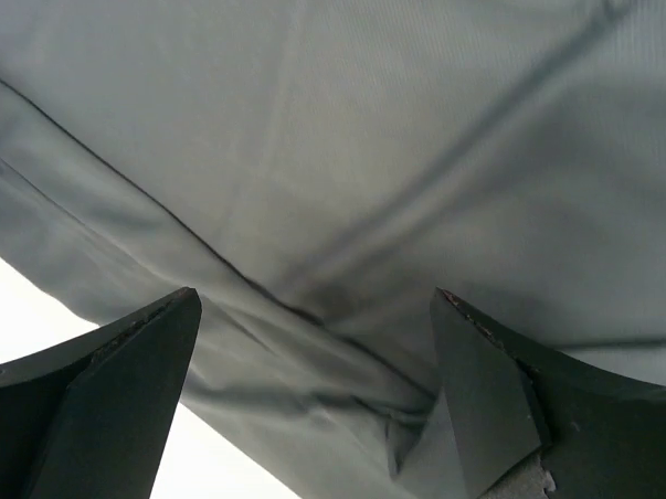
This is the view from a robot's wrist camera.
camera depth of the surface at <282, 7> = 0.181 m.
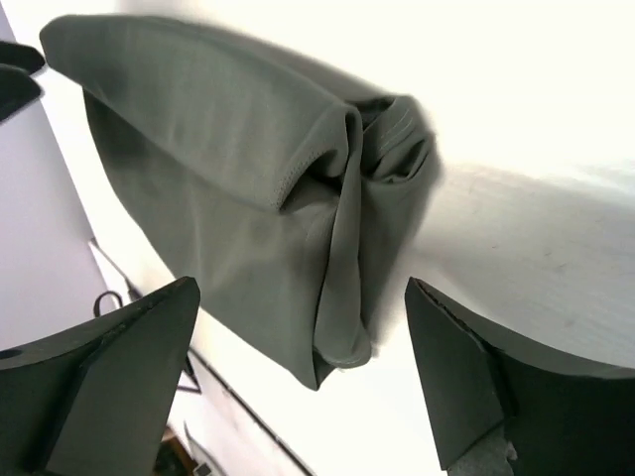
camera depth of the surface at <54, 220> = 0.754 m.
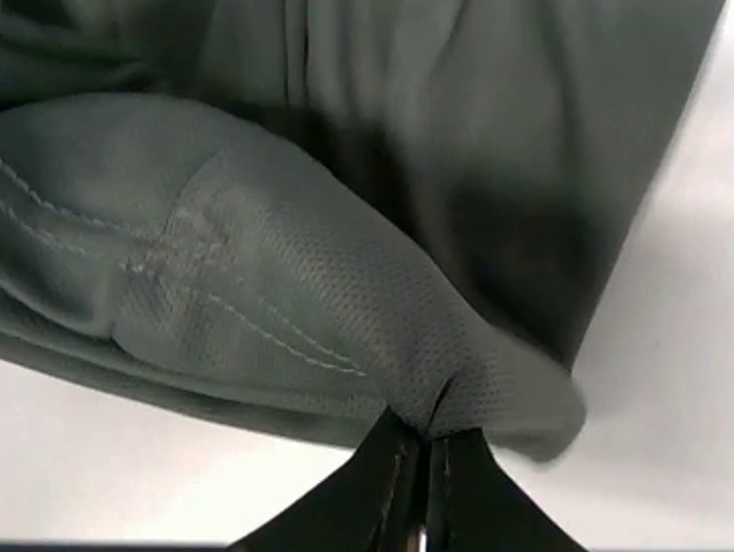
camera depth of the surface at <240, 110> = 0.256 m.
